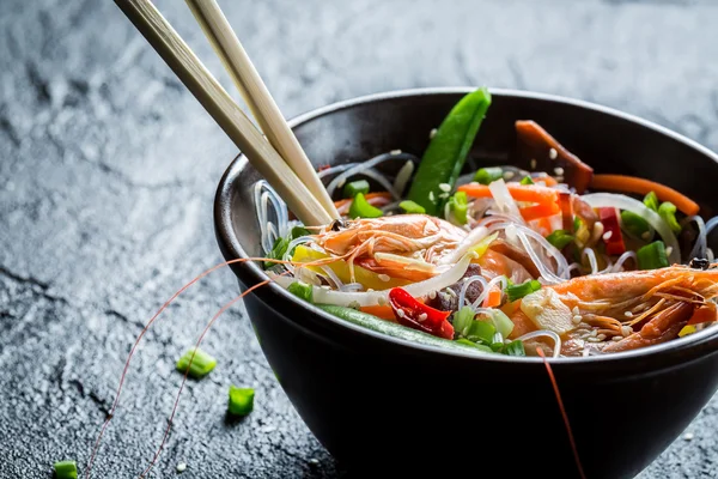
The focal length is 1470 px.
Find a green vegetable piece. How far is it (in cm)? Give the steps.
Location: (395, 328)
Endpoints: (316, 305), (490, 351)
Apparent size = √((490 − 316)² + (351 − 305)²) = 180 px
True size ≈ 4.7 cm
Depth = focal length × true size / apparent size = 1470 × 4.7 / 180 = 38.4 cm
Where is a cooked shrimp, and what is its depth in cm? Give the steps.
Location: (393, 243)
Endpoints: (316, 242), (457, 244)
Apparent size = √((457 − 316)² + (244 − 242)²) = 141 px
True size ≈ 3.9 cm
Depth = focal length × true size / apparent size = 1470 × 3.9 / 141 = 40.7 cm
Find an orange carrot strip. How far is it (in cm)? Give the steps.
Location: (645, 189)
Endpoints: (594, 176), (699, 207)
Apparent size = √((699 − 594)² + (207 − 176)²) = 109 px
True size ≈ 3.4 cm
Depth = focal length × true size / apparent size = 1470 × 3.4 / 109 = 45.9 cm
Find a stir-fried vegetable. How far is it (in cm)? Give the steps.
Location: (449, 151)
Endpoints: (421, 205), (481, 89)
Apparent size = √((481 − 421)² + (205 − 89)²) = 131 px
True size ≈ 4.1 cm
Depth = focal length × true size / apparent size = 1470 × 4.1 / 131 = 46.0 cm
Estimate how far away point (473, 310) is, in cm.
39.2
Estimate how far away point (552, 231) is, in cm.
45.1
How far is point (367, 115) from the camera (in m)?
0.468
